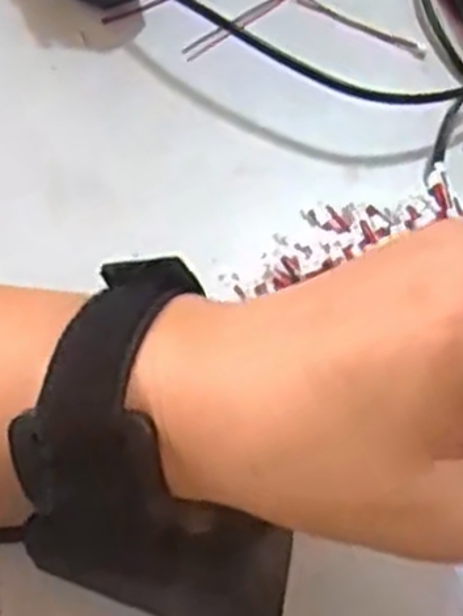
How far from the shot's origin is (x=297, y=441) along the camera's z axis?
0.203m

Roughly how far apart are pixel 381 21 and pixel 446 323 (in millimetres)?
240

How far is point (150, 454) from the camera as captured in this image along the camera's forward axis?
226mm

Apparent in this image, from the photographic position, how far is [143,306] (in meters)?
0.241

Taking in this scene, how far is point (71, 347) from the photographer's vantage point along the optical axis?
0.236 m

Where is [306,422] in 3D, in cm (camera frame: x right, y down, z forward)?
(1.5, 2.3, 20.1)

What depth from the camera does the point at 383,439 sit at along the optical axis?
19.4 centimetres

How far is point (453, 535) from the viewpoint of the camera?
7.85 inches

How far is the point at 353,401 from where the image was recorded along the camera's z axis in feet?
0.641

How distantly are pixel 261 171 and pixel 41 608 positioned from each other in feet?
0.568

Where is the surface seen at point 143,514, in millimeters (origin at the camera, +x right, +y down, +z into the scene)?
(-21, 49, 240)

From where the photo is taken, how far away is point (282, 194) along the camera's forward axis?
1.223 ft

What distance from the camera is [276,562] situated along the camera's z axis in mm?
268

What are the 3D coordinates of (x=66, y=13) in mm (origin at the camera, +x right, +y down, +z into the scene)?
(-66, -118, 387)
